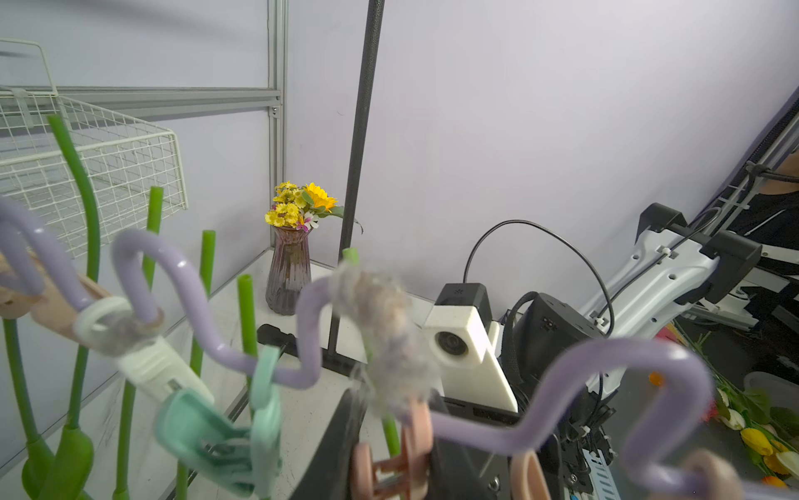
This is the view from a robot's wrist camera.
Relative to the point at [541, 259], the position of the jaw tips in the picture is lower.
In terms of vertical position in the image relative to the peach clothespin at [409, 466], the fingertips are further up.
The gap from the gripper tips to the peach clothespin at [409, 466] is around 2.4 centimeters.
